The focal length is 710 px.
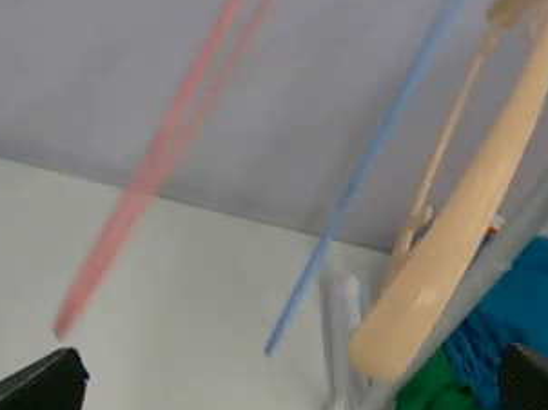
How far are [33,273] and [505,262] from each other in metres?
0.421

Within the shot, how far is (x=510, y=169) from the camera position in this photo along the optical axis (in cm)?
29.4

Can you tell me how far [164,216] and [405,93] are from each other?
0.290m

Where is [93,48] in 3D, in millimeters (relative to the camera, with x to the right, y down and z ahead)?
(-169, -146, 687)

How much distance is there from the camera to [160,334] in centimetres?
66.5

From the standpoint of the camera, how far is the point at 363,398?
2.079ft

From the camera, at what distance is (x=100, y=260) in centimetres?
67.7

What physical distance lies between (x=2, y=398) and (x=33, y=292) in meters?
0.565

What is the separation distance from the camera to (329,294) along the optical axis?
77.9 cm

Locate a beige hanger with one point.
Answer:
(481, 207)

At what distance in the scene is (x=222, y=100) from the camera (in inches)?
29.09

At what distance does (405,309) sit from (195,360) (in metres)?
0.415

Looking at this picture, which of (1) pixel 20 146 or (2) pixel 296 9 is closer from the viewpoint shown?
(2) pixel 296 9

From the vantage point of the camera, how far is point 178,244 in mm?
763

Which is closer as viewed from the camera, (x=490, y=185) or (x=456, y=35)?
(x=490, y=185)

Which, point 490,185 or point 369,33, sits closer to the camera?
point 490,185

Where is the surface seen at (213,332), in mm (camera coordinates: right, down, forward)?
(-59, 126, 691)

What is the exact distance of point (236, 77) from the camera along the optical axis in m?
0.720
